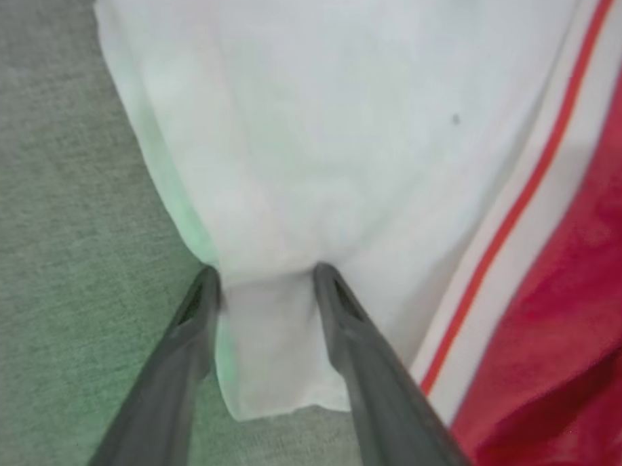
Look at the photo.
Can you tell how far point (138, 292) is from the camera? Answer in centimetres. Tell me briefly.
From the viewpoint of this photo, point (138, 292) is 8.9 centimetres away.
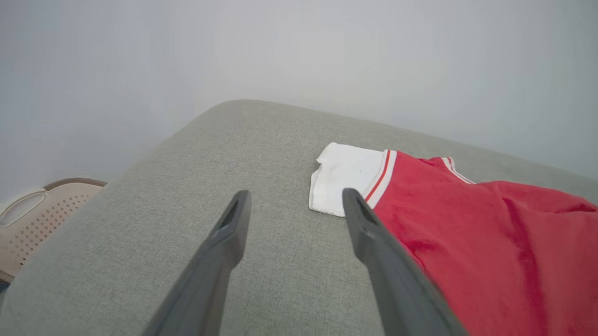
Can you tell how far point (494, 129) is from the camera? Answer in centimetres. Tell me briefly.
From the viewpoint of this photo, point (494, 129) is 57.3 centimetres away.
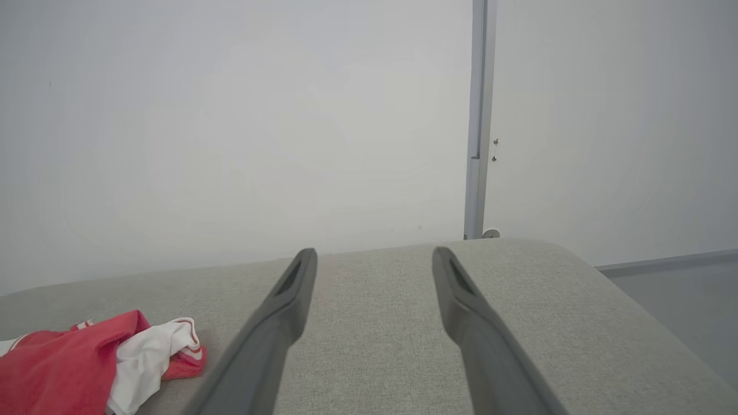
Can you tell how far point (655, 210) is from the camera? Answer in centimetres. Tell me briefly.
From the viewpoint of this photo, point (655, 210) is 75.2 centimetres away.
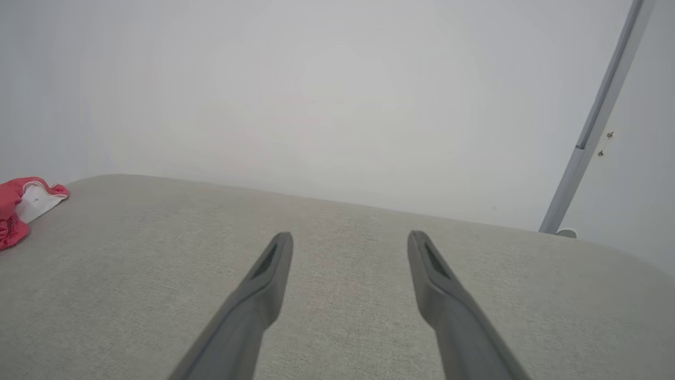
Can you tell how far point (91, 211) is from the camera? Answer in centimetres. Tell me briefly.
From the viewpoint of this photo, point (91, 211) is 46.0 centimetres away.
